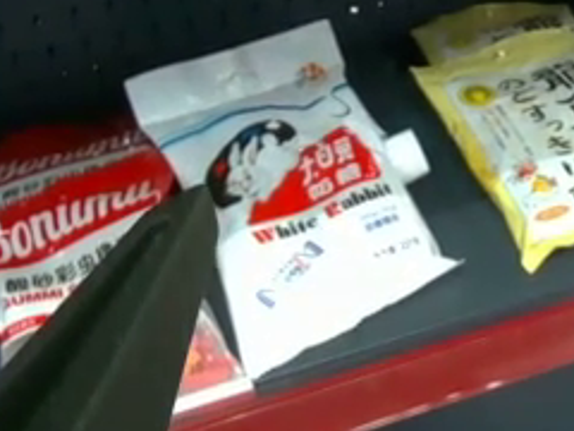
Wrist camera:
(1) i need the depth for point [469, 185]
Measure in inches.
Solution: ~19.8 in
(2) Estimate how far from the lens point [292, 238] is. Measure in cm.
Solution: ~45.9 cm
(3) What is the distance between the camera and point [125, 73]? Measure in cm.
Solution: ~61.3 cm
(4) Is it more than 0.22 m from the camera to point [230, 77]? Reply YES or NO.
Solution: YES
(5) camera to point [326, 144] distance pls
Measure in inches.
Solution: ~19.3 in
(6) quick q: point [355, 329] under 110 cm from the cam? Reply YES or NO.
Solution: YES
